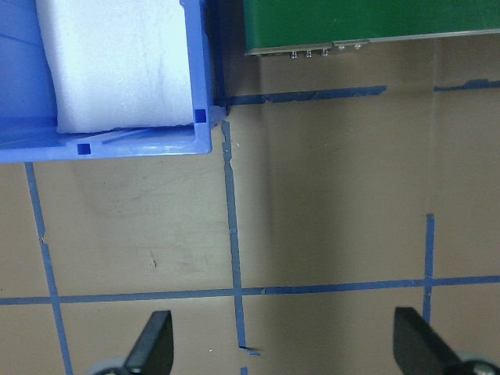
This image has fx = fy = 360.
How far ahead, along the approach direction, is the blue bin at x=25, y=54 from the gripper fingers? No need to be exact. Around 8 inches forward.
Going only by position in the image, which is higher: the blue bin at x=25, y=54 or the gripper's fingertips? The blue bin at x=25, y=54 is higher in the image.
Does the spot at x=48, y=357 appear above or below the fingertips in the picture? The spot at x=48, y=357 appears below the fingertips in the picture.
